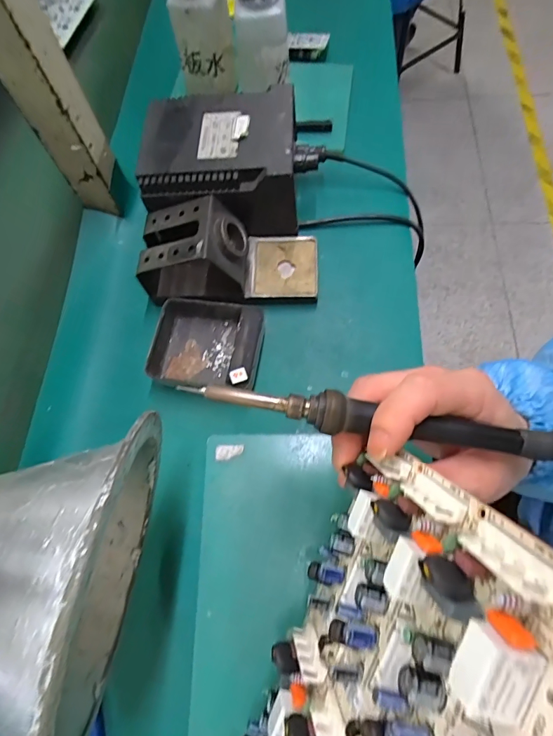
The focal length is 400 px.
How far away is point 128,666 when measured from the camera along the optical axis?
28.9 centimetres

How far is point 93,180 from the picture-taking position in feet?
1.266

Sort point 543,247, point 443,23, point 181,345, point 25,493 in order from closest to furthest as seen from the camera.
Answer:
point 25,493 < point 181,345 < point 543,247 < point 443,23

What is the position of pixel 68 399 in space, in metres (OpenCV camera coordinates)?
(-0.188, 0.029, 0.360)

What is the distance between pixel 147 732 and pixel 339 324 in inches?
13.70

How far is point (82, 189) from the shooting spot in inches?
15.59

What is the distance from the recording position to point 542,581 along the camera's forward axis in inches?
4.09

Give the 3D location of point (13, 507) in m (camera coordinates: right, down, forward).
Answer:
(-0.115, 0.061, 0.174)

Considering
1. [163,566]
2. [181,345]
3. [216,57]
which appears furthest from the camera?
[216,57]

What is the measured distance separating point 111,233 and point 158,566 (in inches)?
12.99

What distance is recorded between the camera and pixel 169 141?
37.7 centimetres

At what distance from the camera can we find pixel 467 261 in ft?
3.989

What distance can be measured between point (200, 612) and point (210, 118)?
0.410m

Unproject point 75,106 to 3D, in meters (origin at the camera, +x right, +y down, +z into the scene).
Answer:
(-0.170, -0.221, 0.337)

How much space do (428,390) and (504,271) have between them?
3.958 feet

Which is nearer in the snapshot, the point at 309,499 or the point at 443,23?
the point at 309,499

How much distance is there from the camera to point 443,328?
1154 mm

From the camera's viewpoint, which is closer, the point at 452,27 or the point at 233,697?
the point at 233,697

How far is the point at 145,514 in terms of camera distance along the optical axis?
0.284 metres

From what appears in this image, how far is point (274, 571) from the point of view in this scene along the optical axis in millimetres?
295

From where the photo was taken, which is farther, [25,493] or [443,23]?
[443,23]

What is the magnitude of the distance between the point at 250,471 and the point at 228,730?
0.166 metres

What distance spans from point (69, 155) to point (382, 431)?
1.220ft
